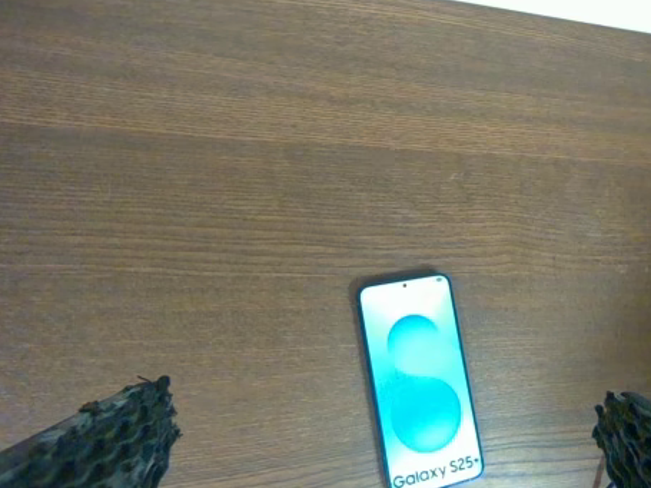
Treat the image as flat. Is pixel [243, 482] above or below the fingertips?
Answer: below
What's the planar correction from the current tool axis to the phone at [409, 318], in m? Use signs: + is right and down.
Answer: 0.011, 0.133
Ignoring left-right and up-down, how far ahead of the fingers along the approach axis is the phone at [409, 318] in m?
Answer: 0.225
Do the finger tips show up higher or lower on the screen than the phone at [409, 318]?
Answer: lower
